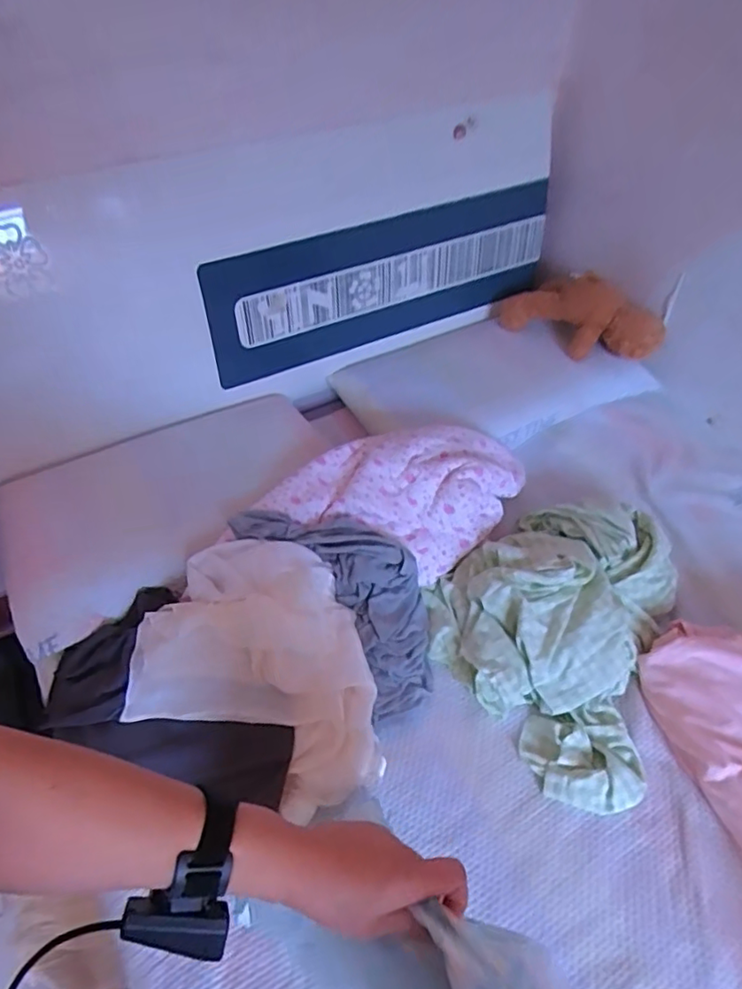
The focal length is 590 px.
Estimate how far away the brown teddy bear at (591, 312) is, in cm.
144.2
